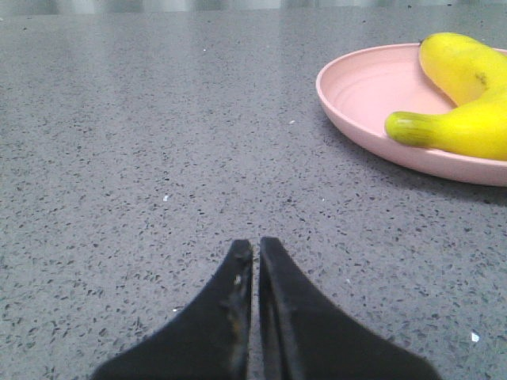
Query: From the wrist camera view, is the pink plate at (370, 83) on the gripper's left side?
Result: no
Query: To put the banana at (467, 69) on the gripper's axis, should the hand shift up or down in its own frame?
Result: up
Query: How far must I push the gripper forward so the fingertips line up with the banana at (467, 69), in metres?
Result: 0.179 metres
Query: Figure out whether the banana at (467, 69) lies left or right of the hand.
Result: right
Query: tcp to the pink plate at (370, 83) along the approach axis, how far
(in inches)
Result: 9.4 inches
